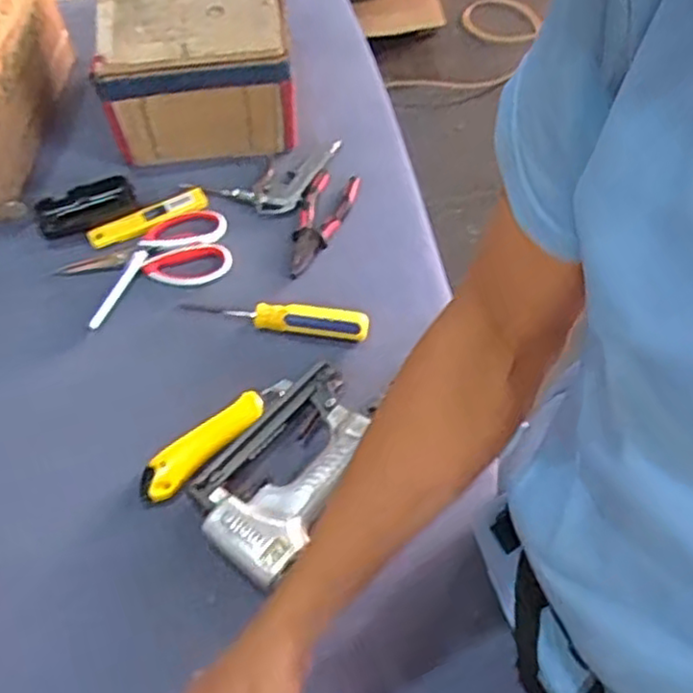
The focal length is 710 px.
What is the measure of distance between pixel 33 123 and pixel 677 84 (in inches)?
30.12

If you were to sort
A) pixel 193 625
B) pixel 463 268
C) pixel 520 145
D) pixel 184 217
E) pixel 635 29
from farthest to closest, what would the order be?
pixel 463 268
pixel 184 217
pixel 193 625
pixel 520 145
pixel 635 29

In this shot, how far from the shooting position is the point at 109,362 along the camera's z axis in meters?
0.71

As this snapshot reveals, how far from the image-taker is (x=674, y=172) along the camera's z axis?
0.823ft

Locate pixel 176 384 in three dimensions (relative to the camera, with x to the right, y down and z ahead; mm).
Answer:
(-172, 39, 707)

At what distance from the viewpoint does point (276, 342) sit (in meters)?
0.71

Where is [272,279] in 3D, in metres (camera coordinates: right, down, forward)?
(-0.079, -0.071, 0.748)

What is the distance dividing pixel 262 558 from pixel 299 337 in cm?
23.4

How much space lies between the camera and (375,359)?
0.71 meters

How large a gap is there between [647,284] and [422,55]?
179.3 cm

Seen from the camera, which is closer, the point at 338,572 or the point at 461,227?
the point at 338,572

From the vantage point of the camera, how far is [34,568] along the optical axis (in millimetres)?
621

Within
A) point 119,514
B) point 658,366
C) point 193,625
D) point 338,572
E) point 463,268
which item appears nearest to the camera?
point 658,366

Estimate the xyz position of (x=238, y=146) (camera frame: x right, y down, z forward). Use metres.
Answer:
(-0.126, -0.232, 0.829)

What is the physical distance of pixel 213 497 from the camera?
588 millimetres

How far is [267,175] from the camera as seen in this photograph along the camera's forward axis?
829mm

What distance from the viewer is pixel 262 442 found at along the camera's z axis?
2.094 feet

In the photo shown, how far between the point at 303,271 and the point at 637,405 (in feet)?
1.61

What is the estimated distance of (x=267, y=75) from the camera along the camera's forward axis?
0.75m

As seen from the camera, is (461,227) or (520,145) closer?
(520,145)

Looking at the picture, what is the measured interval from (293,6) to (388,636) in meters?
0.78

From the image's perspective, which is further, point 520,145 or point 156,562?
point 156,562

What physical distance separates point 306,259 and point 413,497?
383mm
